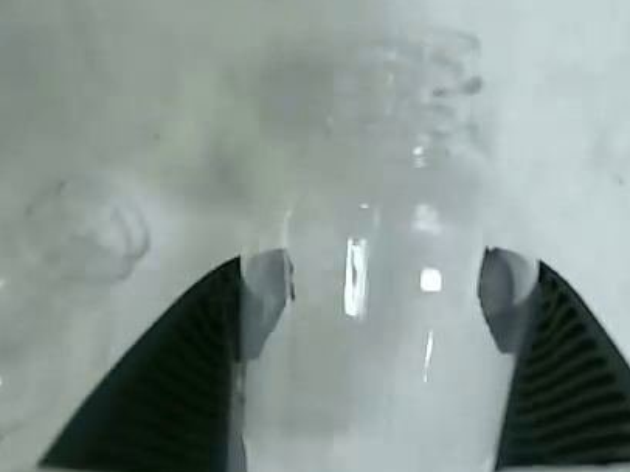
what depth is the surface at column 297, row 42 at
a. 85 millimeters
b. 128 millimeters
b
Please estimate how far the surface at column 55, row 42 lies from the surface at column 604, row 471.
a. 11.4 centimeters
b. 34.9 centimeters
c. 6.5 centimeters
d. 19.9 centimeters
a
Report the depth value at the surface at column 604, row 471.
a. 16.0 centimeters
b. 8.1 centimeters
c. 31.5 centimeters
b
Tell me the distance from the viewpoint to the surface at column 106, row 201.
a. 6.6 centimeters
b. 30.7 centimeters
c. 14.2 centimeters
c
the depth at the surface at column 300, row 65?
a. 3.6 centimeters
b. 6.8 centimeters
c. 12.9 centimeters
c
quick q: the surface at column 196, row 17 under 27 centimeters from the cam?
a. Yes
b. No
a
